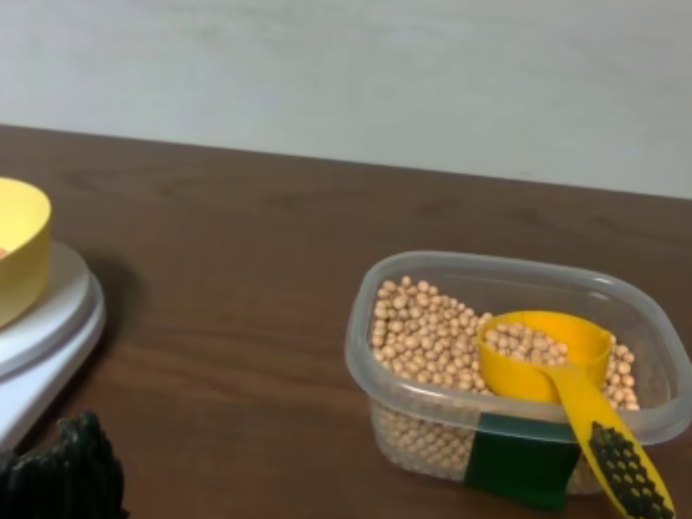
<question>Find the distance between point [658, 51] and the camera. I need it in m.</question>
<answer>I'd estimate 0.527 metres.</answer>
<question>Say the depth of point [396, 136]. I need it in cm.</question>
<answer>60.7 centimetres.</answer>
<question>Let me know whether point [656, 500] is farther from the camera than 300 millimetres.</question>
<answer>no</answer>
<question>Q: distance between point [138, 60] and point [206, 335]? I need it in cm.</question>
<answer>Somewhere around 35.6 centimetres.</answer>
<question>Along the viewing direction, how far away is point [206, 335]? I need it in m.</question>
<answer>Close to 0.380 metres.</answer>
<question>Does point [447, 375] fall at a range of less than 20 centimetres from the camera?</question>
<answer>no</answer>
